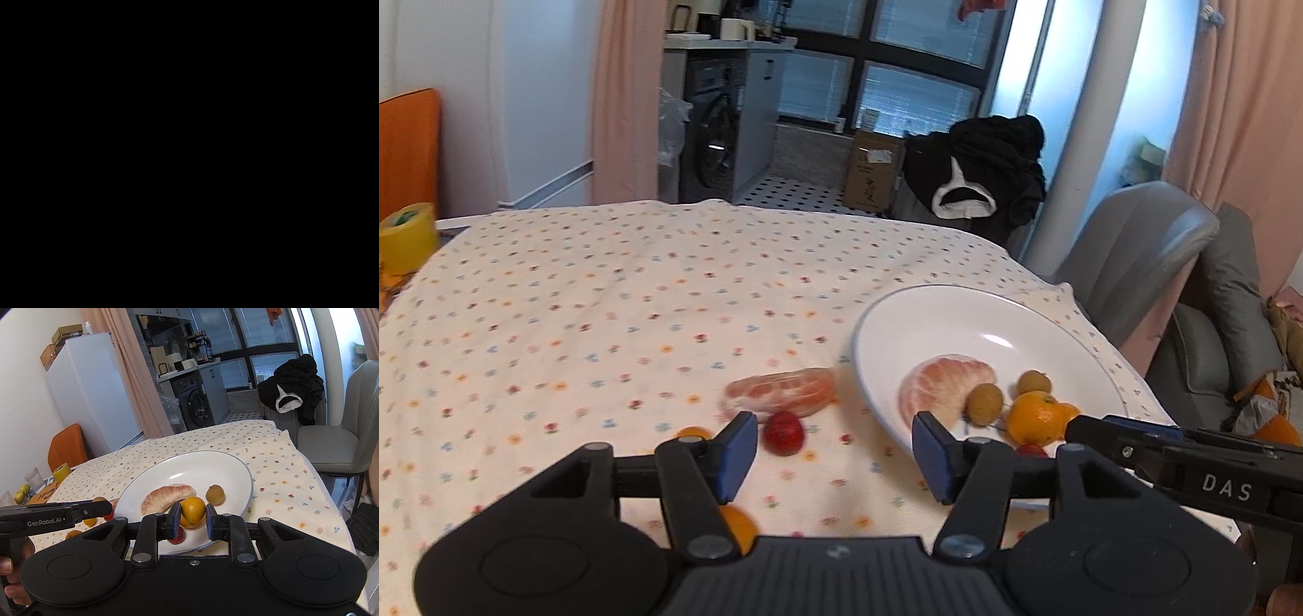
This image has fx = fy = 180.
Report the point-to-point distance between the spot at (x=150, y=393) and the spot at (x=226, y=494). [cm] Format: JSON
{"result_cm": 122}

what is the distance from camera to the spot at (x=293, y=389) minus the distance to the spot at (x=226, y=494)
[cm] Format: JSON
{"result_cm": 62}

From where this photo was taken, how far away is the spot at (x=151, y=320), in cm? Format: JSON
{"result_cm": 134}

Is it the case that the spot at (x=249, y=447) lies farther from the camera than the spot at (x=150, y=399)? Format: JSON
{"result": false}

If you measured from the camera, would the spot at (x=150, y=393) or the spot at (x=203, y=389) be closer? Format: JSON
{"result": "spot at (x=150, y=393)"}

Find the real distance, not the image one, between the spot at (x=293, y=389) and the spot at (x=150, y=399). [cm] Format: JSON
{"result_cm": 100}

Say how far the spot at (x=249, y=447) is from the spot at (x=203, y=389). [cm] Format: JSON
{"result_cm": 189}

